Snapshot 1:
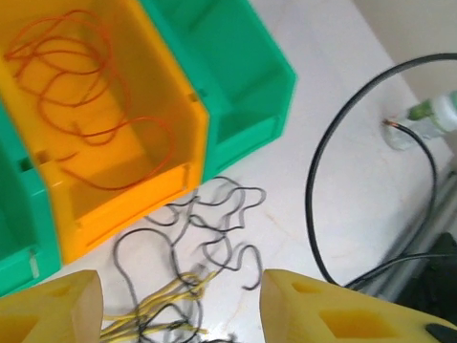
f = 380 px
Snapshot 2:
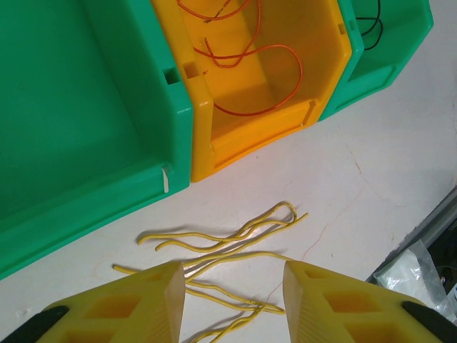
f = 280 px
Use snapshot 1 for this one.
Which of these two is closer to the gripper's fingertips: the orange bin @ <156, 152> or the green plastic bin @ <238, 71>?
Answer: The orange bin
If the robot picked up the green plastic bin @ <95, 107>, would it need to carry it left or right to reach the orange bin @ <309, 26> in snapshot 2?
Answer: Right
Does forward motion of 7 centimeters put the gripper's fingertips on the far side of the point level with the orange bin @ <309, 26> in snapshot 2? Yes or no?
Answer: No
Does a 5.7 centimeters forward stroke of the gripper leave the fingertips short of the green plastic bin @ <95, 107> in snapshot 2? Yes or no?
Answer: Yes
